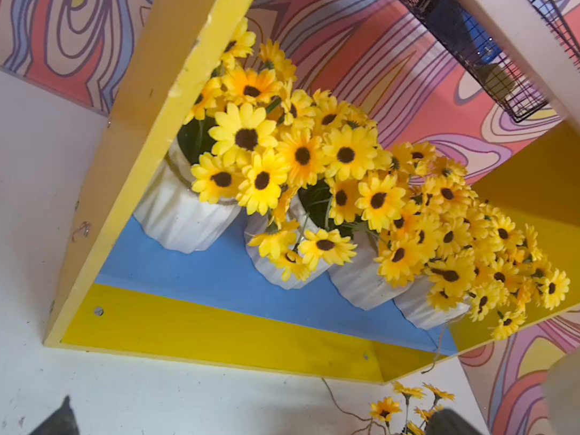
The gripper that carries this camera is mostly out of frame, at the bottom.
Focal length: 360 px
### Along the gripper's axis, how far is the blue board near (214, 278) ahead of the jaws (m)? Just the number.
0.209

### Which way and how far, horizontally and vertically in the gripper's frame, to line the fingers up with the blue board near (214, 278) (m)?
left by 0.033 / down by 0.100

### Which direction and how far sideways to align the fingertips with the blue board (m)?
left by 0.033

